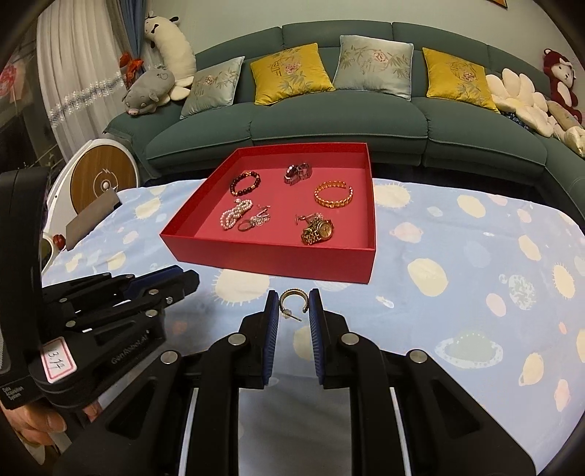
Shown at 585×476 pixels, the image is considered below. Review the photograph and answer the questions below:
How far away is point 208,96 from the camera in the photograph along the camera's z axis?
1.09 metres

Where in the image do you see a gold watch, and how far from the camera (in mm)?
(317, 231), 255 mm

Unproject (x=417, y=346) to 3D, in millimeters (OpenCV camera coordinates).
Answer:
(107, 93, 154)

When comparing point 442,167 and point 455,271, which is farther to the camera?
point 442,167

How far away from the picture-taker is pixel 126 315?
92 mm

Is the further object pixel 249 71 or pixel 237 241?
pixel 249 71

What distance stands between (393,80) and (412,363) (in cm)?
121.8

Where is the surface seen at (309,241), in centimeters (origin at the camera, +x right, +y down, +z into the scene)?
(1.9, 0.5, 25.7)

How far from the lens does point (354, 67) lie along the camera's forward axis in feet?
2.91

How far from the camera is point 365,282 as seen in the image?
0.685 feet

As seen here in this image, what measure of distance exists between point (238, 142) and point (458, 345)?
967 millimetres

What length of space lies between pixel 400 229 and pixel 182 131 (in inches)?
44.54

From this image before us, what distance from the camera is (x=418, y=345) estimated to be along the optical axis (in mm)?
155

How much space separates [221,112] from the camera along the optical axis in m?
1.00

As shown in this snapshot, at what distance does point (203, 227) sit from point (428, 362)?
1.042 ft

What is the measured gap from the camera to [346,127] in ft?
2.41

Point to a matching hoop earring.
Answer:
[293, 298]

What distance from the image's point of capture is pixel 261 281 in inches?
9.23
